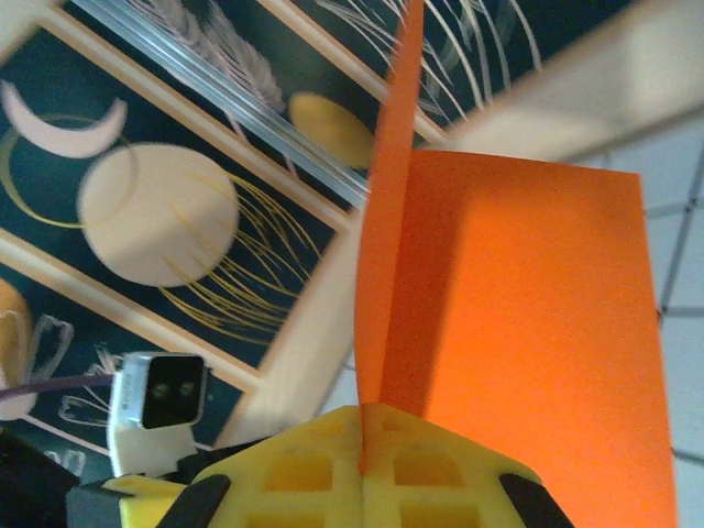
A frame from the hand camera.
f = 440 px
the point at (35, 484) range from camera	247 mm.
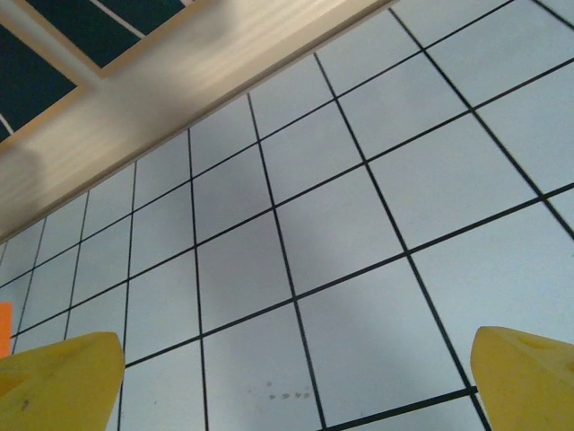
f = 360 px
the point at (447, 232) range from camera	267 mm.
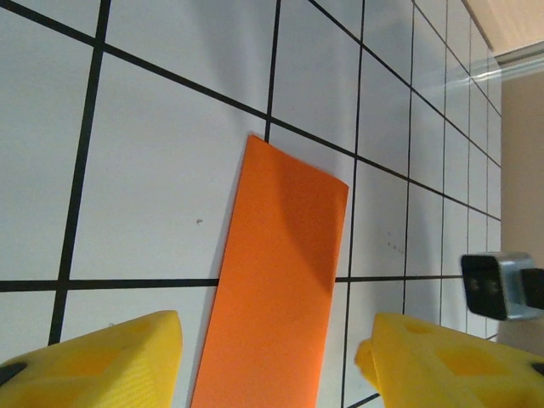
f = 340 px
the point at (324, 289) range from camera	242 mm.
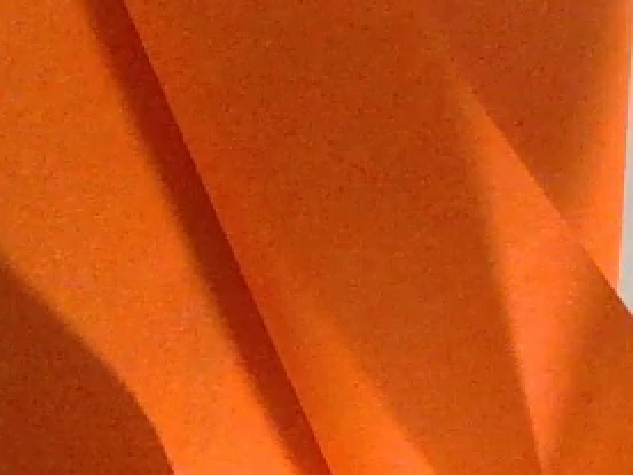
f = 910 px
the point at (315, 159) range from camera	84 mm.
